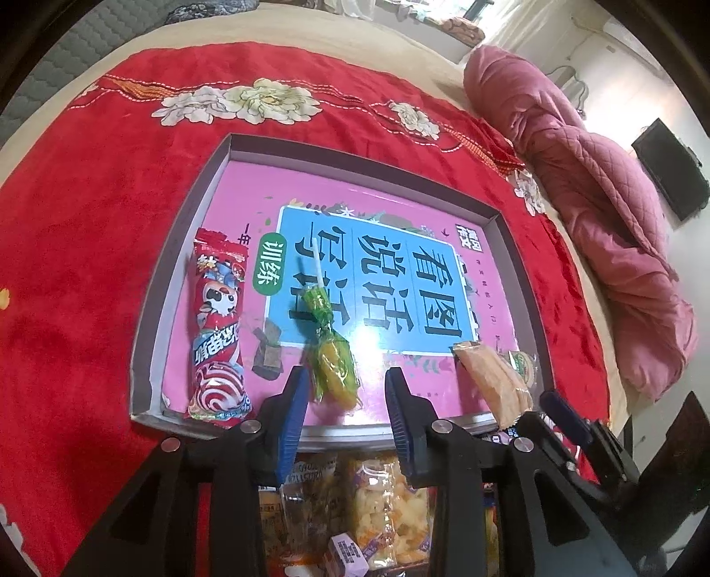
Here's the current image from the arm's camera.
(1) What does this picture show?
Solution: It shows a black gripper over a shallow tray of wrapped sweets and snacks on a red flowered cloth.
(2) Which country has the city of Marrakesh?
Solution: Marrakesh is in Morocco.
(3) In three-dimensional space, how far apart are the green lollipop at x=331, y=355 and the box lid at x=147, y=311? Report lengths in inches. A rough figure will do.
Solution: 4
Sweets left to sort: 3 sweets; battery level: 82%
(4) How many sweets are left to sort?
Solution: 3 sweets
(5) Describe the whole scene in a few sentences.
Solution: A shallow grey-rimmed tray sits on a red cloth with pale flowers, with a pink and blue printed sheet with Chinese writing in its base and a few wrapped snacks on top. Two black gripper fingers reach in from the bottom, where more packaged snacks can be seen. A pink quilt lies off to the right.
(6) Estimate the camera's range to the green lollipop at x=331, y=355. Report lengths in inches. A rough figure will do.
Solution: 6
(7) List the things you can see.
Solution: A shallow tray, a printed sheet, a red packet, a green-wrapped sweet on a stick, other packaged snacks, a red flowered cloth, a pink quilt and a black gripper.
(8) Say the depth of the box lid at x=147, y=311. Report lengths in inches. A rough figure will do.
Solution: 4
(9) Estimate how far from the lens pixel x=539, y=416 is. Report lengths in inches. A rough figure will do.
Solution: 5
